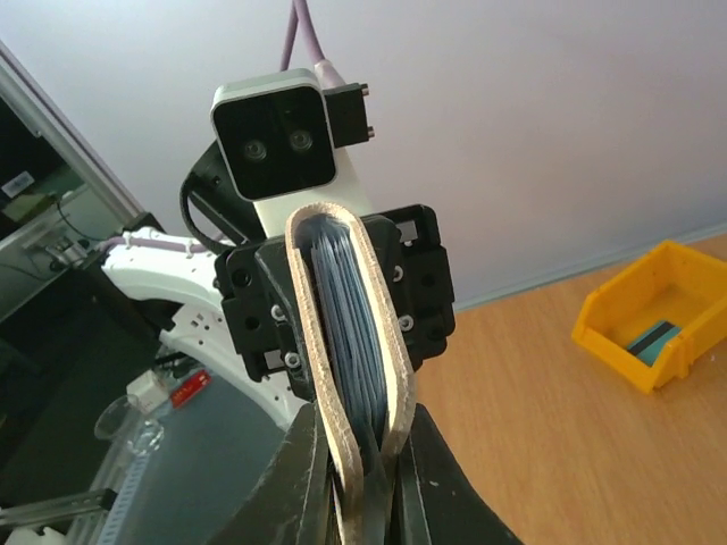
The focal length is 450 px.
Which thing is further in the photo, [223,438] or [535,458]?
[223,438]

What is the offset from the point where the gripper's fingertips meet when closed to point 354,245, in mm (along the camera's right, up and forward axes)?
(-2, 39, 5)

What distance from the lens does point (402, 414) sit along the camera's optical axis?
0.080 meters

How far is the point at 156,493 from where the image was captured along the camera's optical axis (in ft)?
2.457

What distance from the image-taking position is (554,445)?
1.762 ft

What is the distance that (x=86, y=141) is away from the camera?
0.670 m

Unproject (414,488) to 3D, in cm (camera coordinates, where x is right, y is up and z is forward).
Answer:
(0.7, -3.0, 6.0)

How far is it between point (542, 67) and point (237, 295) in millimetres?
565

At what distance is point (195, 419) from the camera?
0.845 m

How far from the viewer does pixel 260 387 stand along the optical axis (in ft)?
1.697

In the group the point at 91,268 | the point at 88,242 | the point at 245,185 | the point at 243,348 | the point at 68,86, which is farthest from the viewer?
the point at 88,242

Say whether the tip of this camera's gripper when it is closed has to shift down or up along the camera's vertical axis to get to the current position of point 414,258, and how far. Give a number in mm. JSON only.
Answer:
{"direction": "up", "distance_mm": 39}

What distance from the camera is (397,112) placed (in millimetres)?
629

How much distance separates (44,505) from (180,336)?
623 mm

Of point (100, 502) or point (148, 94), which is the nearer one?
point (148, 94)

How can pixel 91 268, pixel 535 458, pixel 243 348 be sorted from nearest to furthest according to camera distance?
pixel 243 348, pixel 91 268, pixel 535 458

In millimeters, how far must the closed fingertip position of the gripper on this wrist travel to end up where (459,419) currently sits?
568

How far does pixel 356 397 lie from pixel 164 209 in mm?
739

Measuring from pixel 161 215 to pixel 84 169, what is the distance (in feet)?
0.422

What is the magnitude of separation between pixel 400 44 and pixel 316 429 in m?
0.592

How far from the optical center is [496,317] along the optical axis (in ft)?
2.384

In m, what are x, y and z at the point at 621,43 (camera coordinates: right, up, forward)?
(0.335, 0.289, 0.566)

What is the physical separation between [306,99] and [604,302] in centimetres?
55.5

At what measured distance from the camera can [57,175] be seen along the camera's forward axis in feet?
2.573

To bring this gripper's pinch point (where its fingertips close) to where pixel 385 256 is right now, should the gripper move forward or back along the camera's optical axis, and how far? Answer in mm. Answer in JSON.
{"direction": "forward", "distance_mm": 65}

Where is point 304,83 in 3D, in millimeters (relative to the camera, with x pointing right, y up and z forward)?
(-20, 68, 163)
